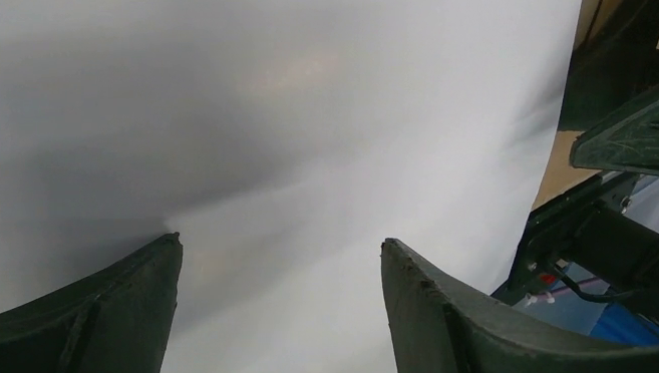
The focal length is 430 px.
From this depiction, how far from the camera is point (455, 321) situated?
0.082m

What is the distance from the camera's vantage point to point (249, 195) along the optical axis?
163mm

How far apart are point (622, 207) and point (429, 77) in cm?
42.8

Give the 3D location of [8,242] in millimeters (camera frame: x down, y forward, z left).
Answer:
(16, 120, 94)

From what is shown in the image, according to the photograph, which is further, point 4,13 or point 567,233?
point 567,233

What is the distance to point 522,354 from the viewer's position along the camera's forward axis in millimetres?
58

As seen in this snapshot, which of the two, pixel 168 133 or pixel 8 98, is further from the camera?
pixel 168 133

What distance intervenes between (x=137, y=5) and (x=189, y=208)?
2.69 inches

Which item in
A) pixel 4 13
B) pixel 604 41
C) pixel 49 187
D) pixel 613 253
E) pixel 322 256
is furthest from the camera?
pixel 613 253

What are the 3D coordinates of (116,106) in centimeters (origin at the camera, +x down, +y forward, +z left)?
(-2.3, 11.8, 6.0)

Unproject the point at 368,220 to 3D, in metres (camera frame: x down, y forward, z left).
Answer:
(0.017, 0.219, -0.019)

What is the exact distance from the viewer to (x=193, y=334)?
185 millimetres

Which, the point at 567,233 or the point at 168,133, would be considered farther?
the point at 567,233

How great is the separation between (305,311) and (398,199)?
77 millimetres

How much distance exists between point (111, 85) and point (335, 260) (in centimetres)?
13.9

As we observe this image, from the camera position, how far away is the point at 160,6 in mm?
113

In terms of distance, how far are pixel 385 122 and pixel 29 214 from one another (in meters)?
0.135

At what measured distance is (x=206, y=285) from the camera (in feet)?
0.575

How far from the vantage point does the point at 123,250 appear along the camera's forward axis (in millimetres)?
142

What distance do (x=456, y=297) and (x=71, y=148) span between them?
0.108 metres

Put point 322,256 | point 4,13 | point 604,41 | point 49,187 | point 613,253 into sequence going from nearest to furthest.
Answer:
point 4,13 < point 49,187 < point 322,256 < point 604,41 < point 613,253

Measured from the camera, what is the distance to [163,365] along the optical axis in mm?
182

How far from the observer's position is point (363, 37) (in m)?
0.158
